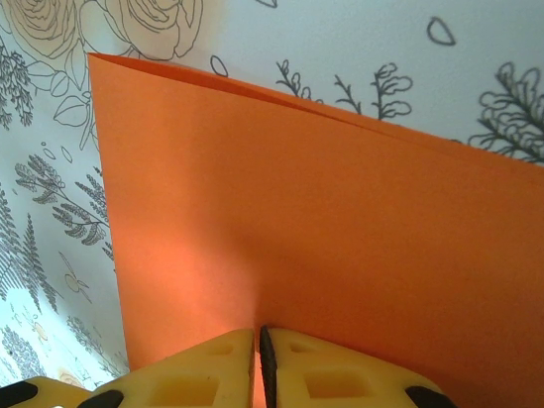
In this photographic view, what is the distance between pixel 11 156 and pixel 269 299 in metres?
0.11

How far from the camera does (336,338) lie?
0.265 feet

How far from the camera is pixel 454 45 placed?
0.164 ft

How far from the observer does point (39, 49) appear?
3.89 inches

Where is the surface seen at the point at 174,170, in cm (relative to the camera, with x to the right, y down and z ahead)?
(-2.2, -0.7, 8.5)

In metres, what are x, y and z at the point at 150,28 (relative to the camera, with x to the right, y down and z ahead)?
(-0.024, -0.035, 0.076)

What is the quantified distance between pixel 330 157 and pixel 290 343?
0.04 metres

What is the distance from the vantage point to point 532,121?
0.05 metres

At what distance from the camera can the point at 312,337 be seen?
8.4 centimetres

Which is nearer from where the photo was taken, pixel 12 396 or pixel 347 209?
pixel 347 209

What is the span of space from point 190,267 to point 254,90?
0.05m

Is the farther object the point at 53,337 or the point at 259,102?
the point at 53,337

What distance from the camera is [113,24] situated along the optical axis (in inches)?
3.18

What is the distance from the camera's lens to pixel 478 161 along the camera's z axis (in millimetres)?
53

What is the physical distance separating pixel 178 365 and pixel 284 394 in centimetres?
2.1

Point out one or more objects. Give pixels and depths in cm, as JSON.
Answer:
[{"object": "table", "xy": [354, 20], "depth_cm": 5.5}]

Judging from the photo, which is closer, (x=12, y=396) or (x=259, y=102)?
(x=259, y=102)

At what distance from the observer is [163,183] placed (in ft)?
0.29
